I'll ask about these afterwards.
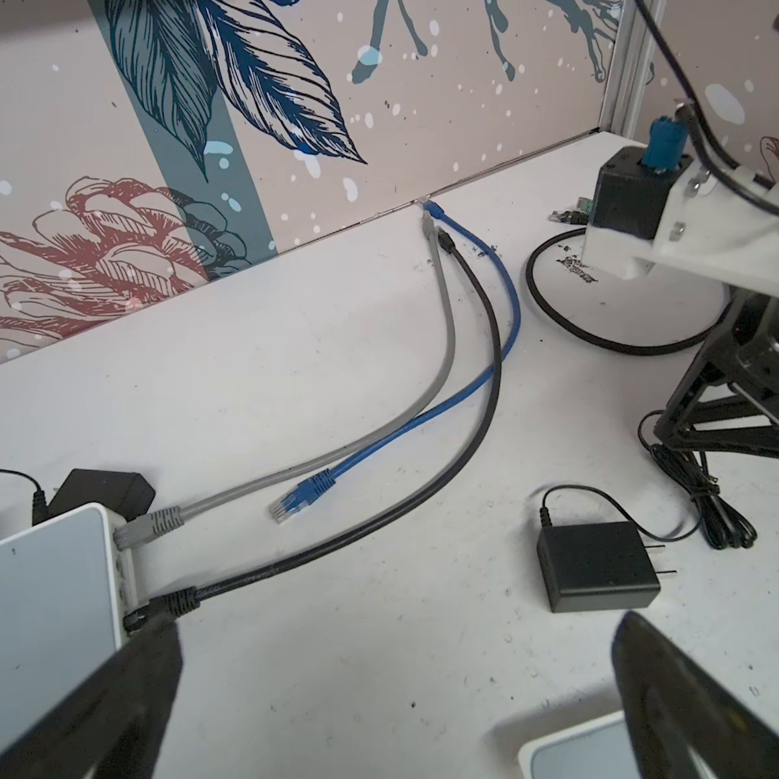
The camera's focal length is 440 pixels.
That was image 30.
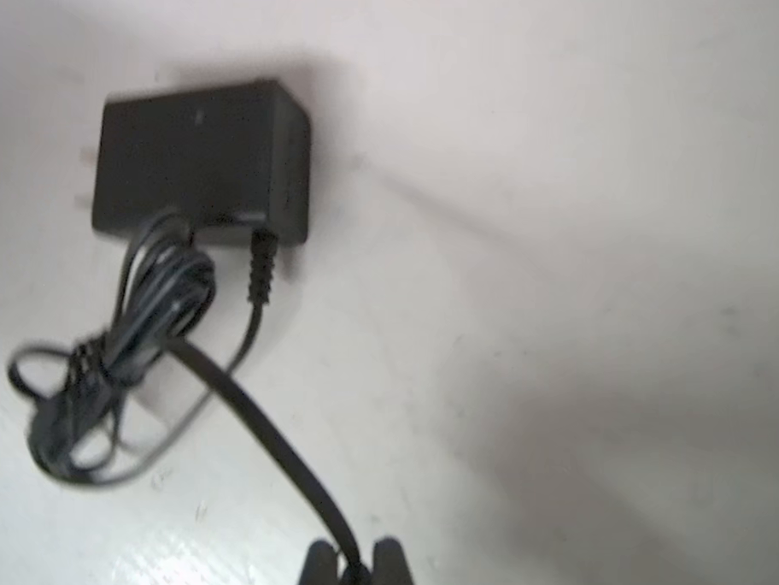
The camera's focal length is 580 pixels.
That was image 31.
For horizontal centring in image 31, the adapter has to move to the right.
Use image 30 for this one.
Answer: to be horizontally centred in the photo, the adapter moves left.
